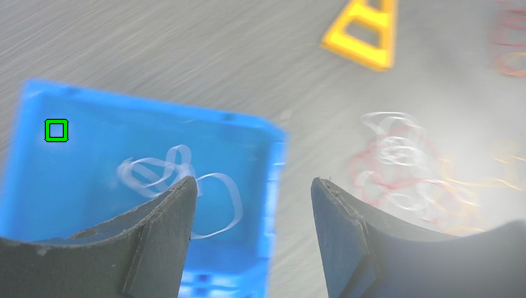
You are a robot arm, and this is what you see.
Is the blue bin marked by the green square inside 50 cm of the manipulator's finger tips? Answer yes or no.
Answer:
yes
